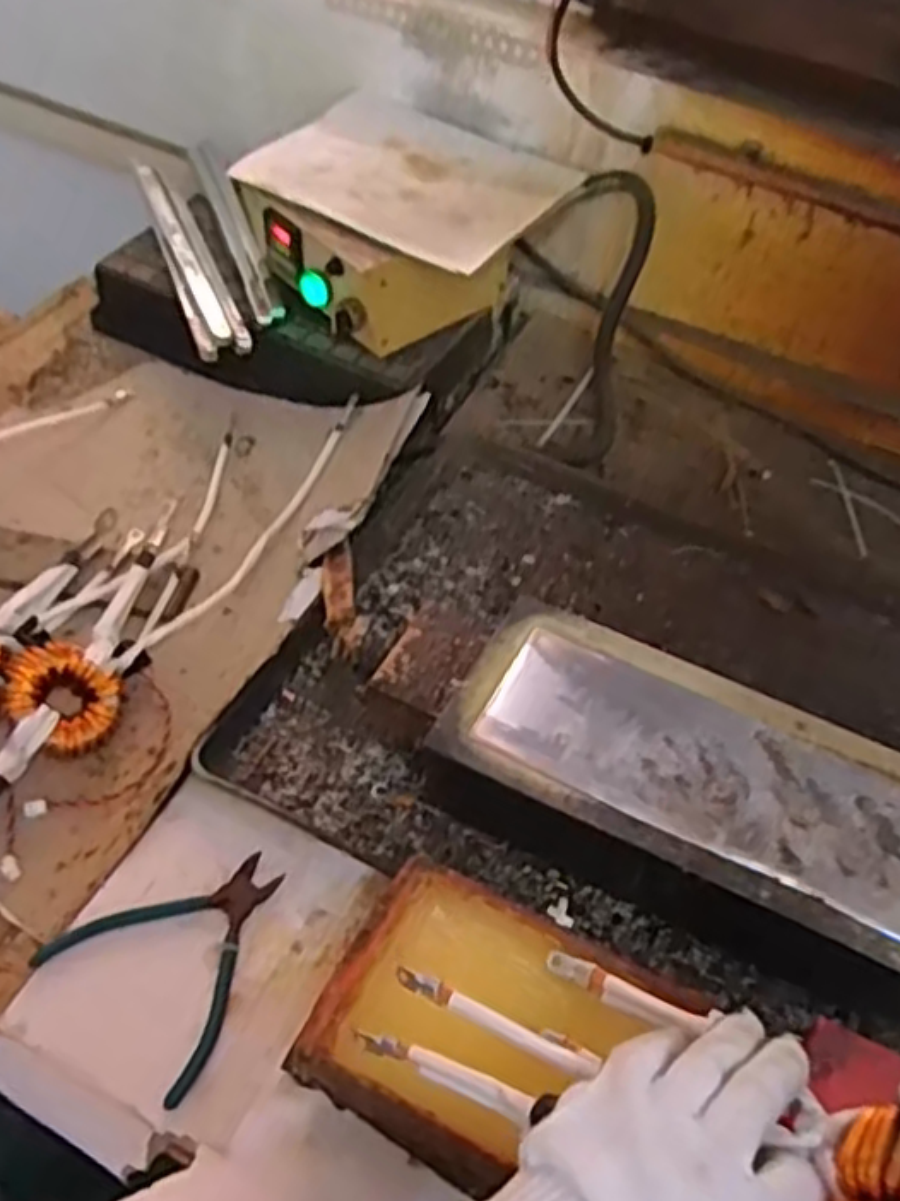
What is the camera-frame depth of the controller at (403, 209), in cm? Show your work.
Edge pixels: (261, 146), (497, 304)
True span parallel to the image plane: about 25.5 cm
Apparent span = sqrt((497 - 261)^2 + (304 - 146)^2) = 284 px
Focal length: about 1010 px
Depth = focal length * true span / apparent span = 1010 * 25.5 / 284 = 90.7 cm
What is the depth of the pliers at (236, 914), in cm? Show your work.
Edge pixels: (260, 853), (166, 1111)
True span parallel to the image plane: about 16.5 cm
Apparent span = sqrt((260 - 166)^2 + (1111 - 853)^2) = 275 px
Depth = focal length * true span / apparent span = 1010 * 16.5 / 275 = 60.6 cm
